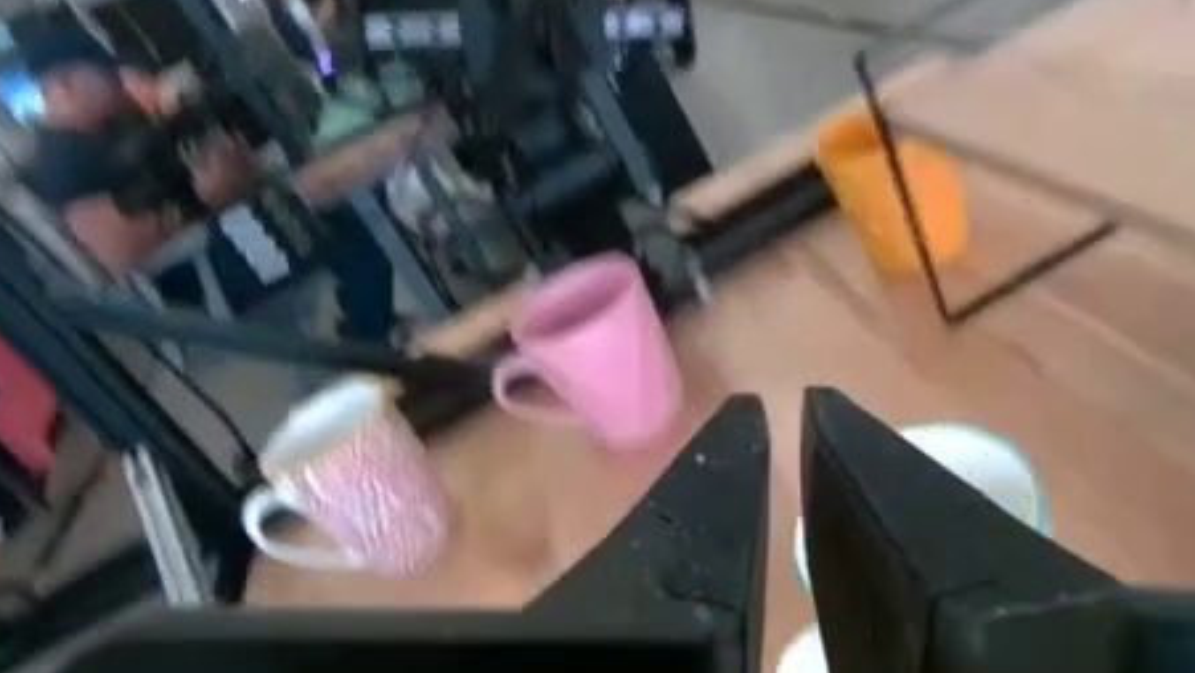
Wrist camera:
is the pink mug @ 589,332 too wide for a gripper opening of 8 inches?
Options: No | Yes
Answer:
No
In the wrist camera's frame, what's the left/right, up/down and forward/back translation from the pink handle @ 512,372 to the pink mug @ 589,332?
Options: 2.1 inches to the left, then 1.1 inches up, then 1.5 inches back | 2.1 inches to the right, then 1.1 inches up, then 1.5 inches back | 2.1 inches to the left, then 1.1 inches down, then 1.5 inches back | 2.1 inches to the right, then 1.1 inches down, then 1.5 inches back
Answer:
2.1 inches to the right, then 1.1 inches up, then 1.5 inches back
